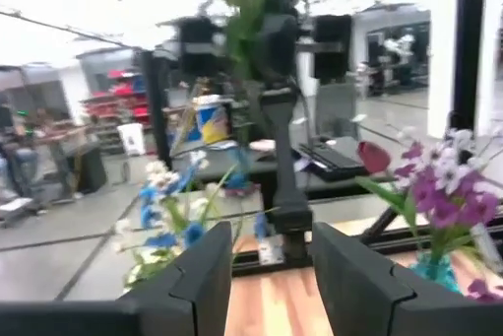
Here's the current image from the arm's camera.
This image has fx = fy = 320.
Distance from the claw tips to the dark red bloom at 373,154 is estimated at 346mm.
